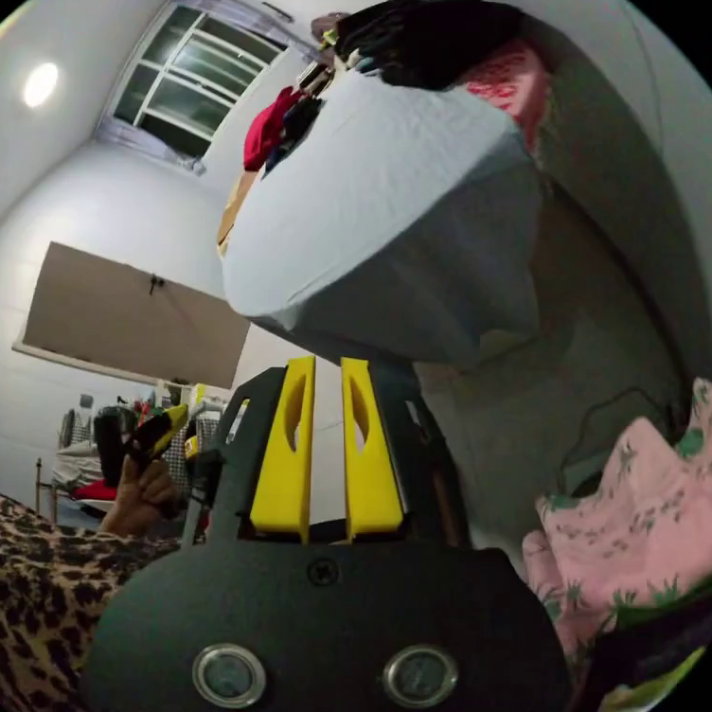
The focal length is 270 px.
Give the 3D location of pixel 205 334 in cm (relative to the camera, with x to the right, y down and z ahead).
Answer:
(-132.3, -20.5, 211.0)

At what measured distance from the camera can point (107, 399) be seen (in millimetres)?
1483

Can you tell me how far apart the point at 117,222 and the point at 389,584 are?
11.476 ft

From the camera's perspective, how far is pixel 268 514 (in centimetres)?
5.7

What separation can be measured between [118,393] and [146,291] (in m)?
0.873

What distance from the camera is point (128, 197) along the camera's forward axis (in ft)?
6.713

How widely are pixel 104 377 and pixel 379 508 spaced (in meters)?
2.462

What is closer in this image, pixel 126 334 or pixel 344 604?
pixel 344 604

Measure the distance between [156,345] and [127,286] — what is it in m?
0.559

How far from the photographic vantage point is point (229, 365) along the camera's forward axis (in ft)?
7.623

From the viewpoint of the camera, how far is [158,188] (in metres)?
2.368

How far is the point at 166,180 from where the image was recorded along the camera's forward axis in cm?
247.1

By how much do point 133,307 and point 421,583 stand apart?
245.4 centimetres

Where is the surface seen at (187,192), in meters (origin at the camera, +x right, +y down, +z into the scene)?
(-2.135, -2.213, 2.684)

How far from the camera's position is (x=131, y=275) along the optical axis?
63.31 inches

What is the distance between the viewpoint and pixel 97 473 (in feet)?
3.047

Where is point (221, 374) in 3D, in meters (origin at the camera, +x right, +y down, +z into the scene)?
(-1.262, 0.163, 2.275)

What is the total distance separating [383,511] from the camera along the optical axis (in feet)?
0.199

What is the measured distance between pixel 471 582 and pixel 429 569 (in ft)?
0.035

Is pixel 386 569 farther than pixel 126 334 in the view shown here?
No

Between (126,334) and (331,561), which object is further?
(126,334)
